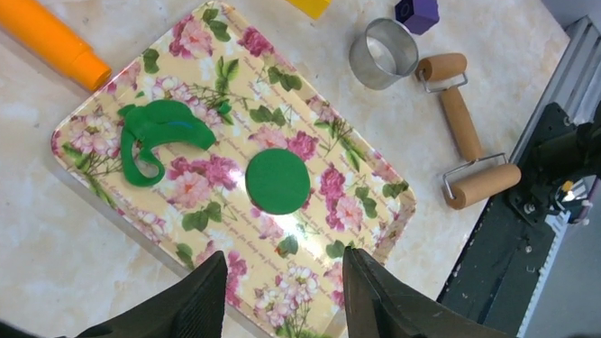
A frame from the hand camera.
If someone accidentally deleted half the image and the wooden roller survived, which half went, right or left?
left

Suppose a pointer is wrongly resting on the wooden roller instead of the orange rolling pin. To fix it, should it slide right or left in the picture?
left

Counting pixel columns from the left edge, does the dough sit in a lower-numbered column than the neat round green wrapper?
yes

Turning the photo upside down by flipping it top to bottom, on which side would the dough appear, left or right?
left

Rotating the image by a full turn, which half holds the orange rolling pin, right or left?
left

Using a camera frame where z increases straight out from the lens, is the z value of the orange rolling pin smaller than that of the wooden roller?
yes

